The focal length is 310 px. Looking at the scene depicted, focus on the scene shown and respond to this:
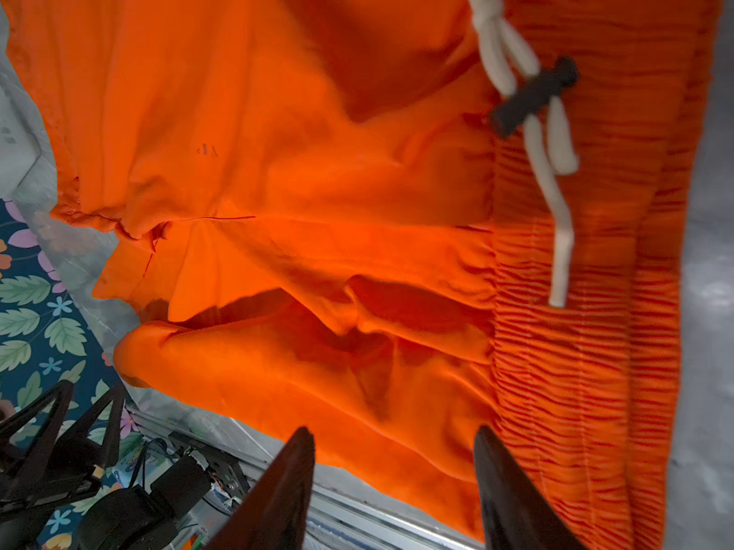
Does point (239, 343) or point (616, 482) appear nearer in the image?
point (616, 482)

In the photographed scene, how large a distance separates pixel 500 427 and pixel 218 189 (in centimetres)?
20.3

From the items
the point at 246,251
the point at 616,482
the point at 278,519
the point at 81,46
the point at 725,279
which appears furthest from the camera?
the point at 81,46

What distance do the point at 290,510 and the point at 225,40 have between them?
18.5 cm

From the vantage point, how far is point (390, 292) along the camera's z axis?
0.156 metres

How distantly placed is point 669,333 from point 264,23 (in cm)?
19.0

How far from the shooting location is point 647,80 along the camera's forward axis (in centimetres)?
7.9

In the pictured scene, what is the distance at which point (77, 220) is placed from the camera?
33.5 centimetres

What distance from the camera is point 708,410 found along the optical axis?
0.110m

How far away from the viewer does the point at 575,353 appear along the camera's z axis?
0.108m

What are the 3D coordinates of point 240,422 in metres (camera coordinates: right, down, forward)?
(-0.149, 0.165, 0.384)

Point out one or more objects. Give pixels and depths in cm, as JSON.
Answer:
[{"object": "white drawstring", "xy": [545, 170], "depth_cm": 9.1}]

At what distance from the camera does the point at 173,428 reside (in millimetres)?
562

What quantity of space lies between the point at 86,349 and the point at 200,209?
25.34 inches

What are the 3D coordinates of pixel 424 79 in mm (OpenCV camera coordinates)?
(21, -66, 108)

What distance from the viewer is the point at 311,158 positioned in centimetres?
13.9

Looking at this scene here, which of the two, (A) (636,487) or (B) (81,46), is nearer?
(A) (636,487)

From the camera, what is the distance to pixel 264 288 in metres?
0.226
